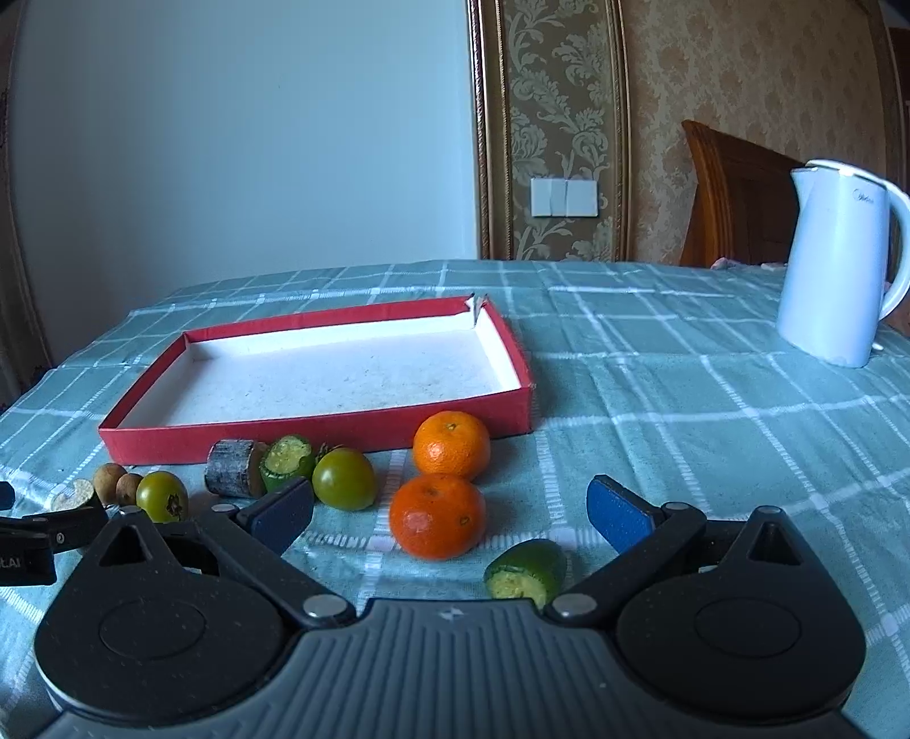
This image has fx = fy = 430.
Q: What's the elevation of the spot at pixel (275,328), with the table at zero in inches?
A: 1.0in
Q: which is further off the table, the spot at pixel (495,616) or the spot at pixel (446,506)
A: the spot at pixel (495,616)
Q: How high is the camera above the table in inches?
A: 6.6in
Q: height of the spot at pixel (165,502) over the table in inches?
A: 0.9in
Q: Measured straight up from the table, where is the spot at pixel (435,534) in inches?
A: 0.9in
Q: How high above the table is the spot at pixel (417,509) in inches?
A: 1.2in
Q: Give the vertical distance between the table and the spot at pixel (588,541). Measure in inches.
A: 0.0in
